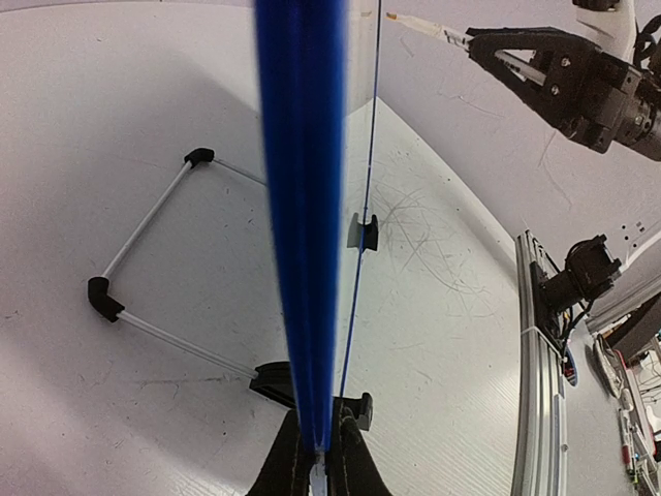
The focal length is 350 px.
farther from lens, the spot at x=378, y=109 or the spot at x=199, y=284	The spot at x=378, y=109
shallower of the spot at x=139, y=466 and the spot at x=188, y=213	The spot at x=139, y=466
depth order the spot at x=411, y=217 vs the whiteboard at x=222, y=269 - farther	The spot at x=411, y=217
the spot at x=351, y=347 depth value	24.9 centimeters
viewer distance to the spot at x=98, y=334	15.1 centimeters
